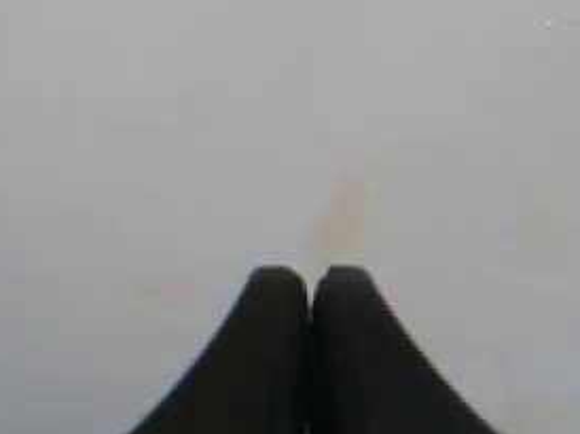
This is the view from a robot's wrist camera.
Question: Let me know the depth of the surface at (128, 138).
Answer: around 35.3 centimetres

Question: Give me the direct distance from the surface at (75, 282) to the surface at (564, 295).
Answer: around 15.4 centimetres

Question: Give the depth of the surface at (233, 191) relative to the camera.
Answer: around 34.3 centimetres

Question: How far back from the lens is the surface at (75, 282)?
Answer: around 34.5 centimetres

